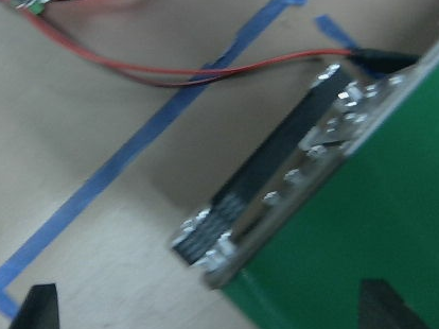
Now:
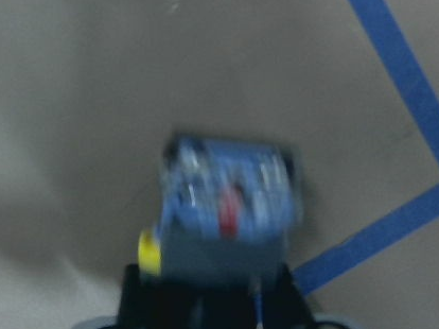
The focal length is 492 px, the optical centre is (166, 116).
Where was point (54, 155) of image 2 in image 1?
out of view
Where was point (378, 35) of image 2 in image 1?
out of view
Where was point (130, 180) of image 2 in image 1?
out of view
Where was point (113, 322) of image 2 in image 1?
on the gripper
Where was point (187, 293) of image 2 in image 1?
out of view
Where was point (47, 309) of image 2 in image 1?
out of view
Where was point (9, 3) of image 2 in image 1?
out of view
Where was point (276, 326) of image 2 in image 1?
on the gripper
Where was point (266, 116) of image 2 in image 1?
out of view
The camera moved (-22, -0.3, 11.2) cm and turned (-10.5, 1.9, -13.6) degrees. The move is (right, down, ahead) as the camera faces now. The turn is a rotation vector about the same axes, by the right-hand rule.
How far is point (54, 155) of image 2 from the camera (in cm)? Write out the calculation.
In image 1: out of view, so can't triangulate
Depth by eye: about 15.7 cm
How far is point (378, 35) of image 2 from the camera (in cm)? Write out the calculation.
In image 1: out of view, so can't triangulate
Depth by eye: about 15.8 cm
